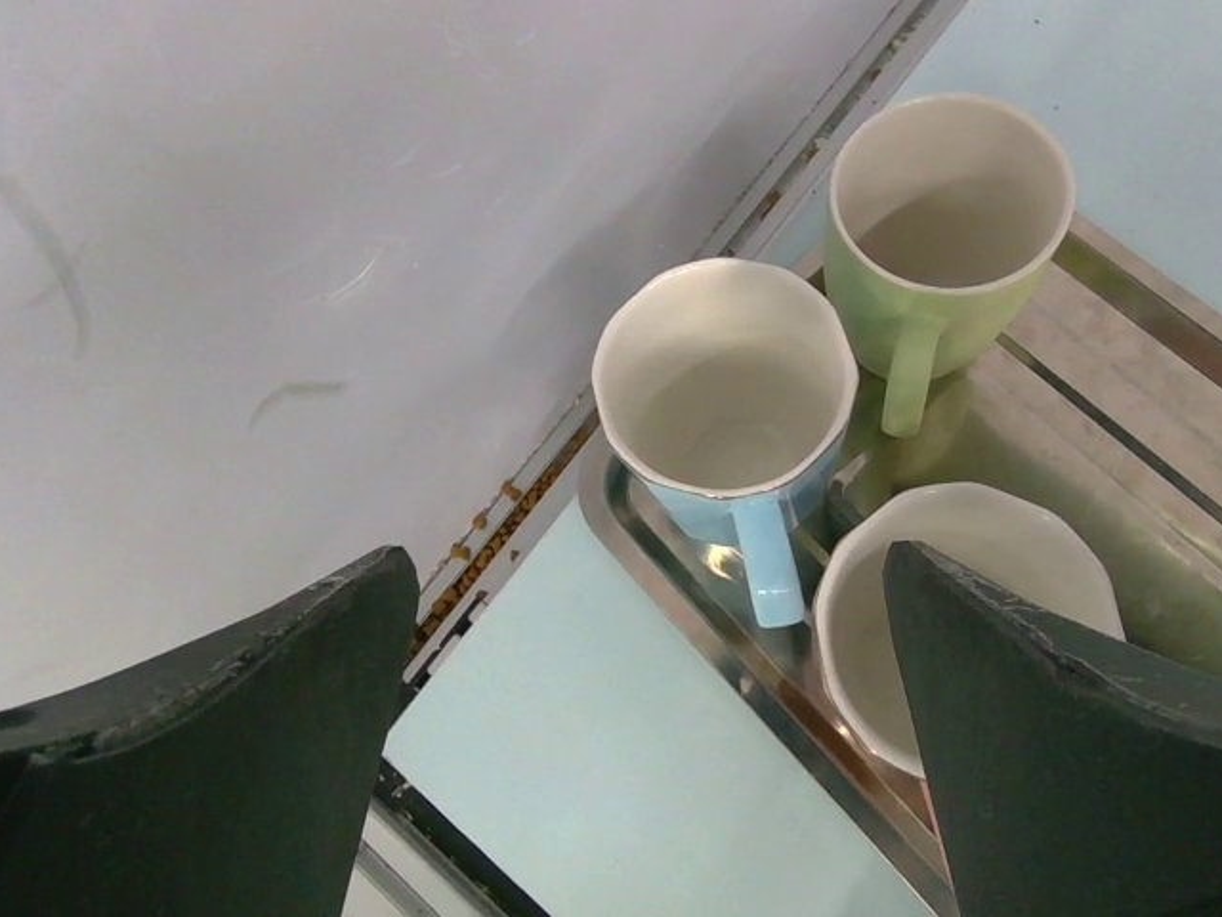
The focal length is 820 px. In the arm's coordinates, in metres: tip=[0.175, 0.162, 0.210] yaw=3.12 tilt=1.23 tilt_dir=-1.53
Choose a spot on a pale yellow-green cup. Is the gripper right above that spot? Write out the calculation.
Pale yellow-green cup: pixel (949, 176)
Where the gripper would land: (729, 673)
Gap right in the image ≈ 0.097 m
Gap up in the image ≈ 0.181 m
Image right, in the arm's axes = (cos(yaw), sin(yaw)) = (cos(3.12), sin(3.12)) = (-1.000, 0.022)
Image up, in the arm's axes = (-sin(yaw), cos(yaw)) = (-0.022, -1.000)
Move = gap right × image right + gap up × image up = 0.097 × (-1.000, 0.022) + 0.181 × (-0.022, -1.000) = (-0.101, -0.179) m
New position = tip + move = (0.175, 0.162) + (-0.101, -0.179) = (0.074, -0.017) m
Distance to move = √((-0.101)² + (-0.179)²) = 0.206 m
Lined up (within 0.02 m)? 0.206 ≥ 0.02, so no
